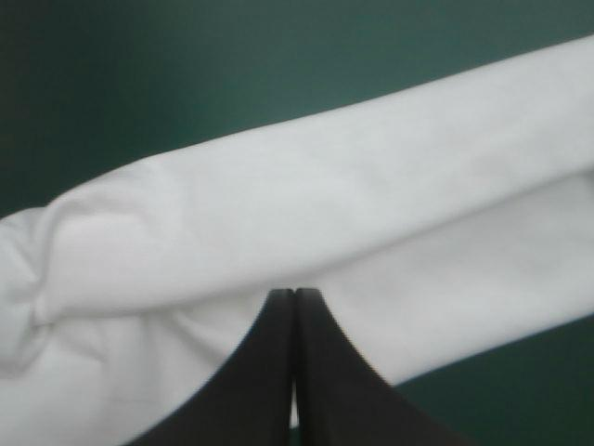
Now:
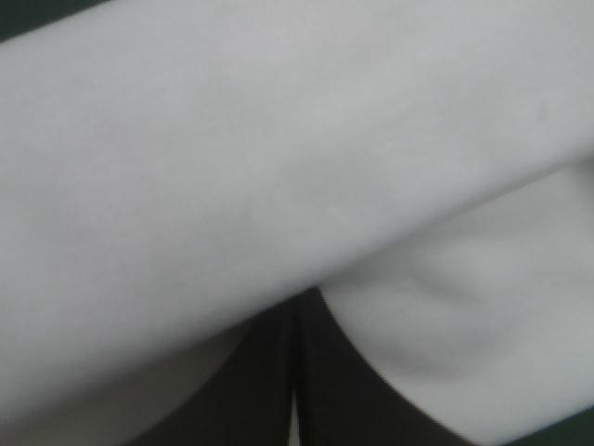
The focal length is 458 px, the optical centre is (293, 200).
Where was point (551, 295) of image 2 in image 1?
[593, 251]
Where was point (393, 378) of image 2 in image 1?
[508, 285]
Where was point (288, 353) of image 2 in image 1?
on the gripper
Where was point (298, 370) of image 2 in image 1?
on the gripper
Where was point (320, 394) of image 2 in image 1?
on the gripper
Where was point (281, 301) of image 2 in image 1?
on the gripper
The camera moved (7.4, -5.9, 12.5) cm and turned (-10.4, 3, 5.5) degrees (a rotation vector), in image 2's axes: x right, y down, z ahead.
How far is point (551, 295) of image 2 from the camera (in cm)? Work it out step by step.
In image 1: (593, 251)
Lens distortion: small
With the camera's turn undone = (593, 251) rotated by (10.4, -3, -5.5) degrees = (560, 140)
Parallax in y = 140 - 295 = -155 px
Pixels from centre = 140 - 200 = -60 px
Depth = (focal length * move down - pixels from centre * move ahead) / parallax = (458 * (-5.9) - (-60) * 12.5) / (-155) = (-2702.2 - (-750)) / (-155) = -1952.2 / (-155) = 12.6 cm
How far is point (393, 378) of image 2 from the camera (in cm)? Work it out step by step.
In image 1: (508, 285)
Lens distortion: small
With the camera's turn undone = (508, 285) rotated by (10.4, -3, -5.5) degrees = (480, 181)
Parallax in y = 181 - 378 = -197 px
Pixels from centre = 181 - 200 = -19 px
Depth = (focal length * move down - pixels from centre * move ahead) / parallax = (458 * (-5.9) - (-19) * 12.5) / (-197) = (-2702.2 - (-237.5)) / (-197) = -2464.7 / (-197) = 12.5 cm
